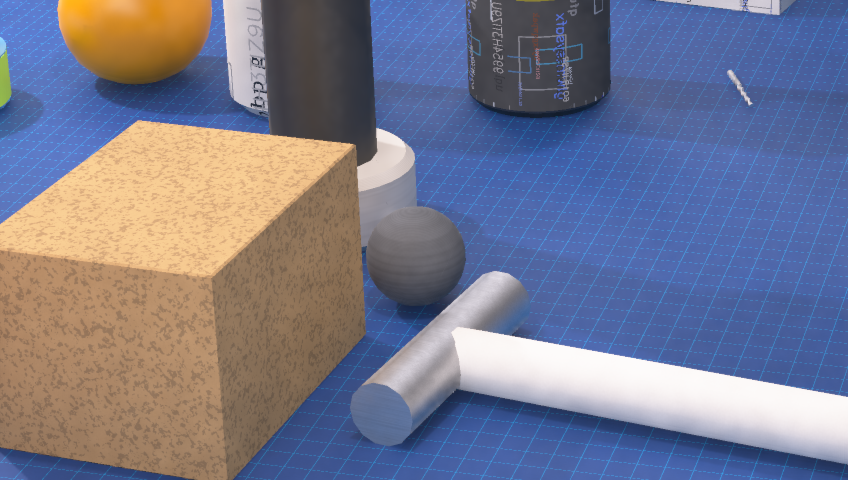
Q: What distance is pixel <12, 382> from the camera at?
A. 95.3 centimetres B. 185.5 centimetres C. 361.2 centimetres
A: A
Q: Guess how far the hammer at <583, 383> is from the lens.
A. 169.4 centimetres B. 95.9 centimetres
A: B
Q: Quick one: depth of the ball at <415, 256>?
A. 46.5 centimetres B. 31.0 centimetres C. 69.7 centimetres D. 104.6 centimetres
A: D
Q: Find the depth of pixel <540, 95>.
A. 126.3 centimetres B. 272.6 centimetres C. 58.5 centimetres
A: A
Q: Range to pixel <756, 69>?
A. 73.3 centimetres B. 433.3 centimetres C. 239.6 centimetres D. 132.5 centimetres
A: D
